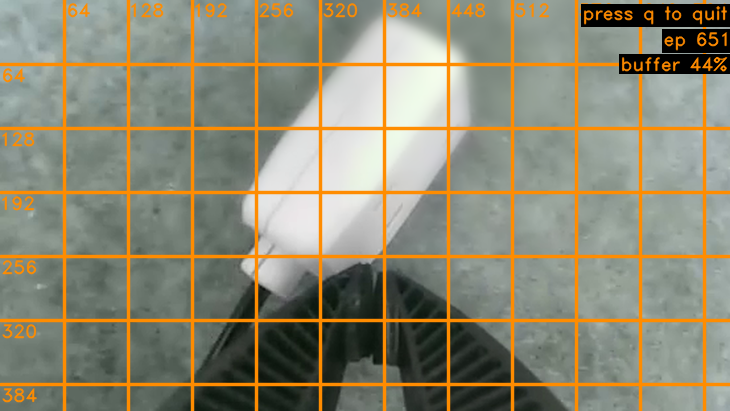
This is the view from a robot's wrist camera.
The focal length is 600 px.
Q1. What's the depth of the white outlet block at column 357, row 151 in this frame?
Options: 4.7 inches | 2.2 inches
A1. 4.7 inches

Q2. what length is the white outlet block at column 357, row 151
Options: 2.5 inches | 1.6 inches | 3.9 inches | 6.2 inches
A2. 2.5 inches

